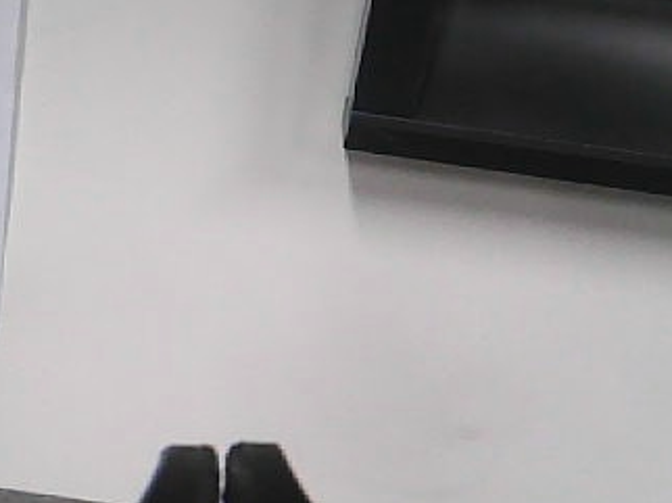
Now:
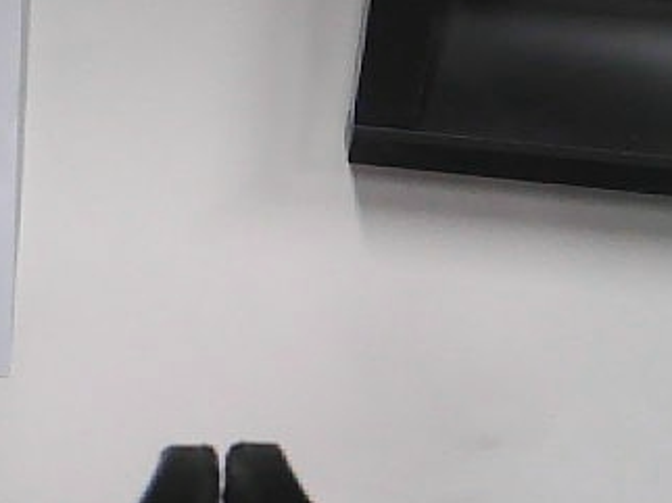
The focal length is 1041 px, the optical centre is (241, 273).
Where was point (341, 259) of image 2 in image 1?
[331, 246]
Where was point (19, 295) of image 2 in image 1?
[8, 268]
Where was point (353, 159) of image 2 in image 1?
[350, 146]
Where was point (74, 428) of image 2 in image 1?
[57, 404]
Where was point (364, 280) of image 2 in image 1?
[353, 268]
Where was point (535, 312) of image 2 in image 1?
[522, 306]
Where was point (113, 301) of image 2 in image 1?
[102, 279]
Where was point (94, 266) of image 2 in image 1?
[85, 242]
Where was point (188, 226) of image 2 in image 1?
[181, 206]
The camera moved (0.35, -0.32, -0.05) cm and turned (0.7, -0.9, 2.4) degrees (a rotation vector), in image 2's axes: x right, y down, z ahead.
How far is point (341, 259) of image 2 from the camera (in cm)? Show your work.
Same point in image 1: (331, 246)
Lens distortion: small
Without the rotation = (331, 246) rotated by (-0.7, 0.9, -2.4) degrees = (347, 255)
Disparity in x = 347 − 341 = 6 px, too small to triangulate
Estimated depth ≈ 68.2 cm
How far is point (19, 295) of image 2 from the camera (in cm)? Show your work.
Same point in image 1: (8, 268)
Lens distortion: small
Without the rotation = (8, 268) rotated by (-0.7, 0.9, -2.4) degrees = (25, 290)
Disparity in x = 25 − 19 = 6 px, too small to triangulate
Estimated depth ≈ 70.7 cm
